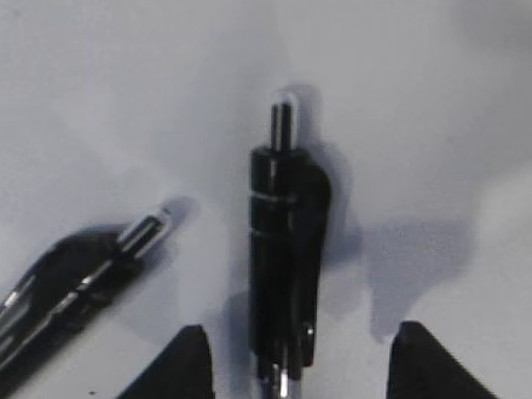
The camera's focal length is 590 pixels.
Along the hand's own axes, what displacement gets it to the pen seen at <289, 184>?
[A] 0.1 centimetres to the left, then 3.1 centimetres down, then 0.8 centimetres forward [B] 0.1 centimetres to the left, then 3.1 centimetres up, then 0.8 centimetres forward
B
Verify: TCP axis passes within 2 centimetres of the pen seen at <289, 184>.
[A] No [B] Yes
A
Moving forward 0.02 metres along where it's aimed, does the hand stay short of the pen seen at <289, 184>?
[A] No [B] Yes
A
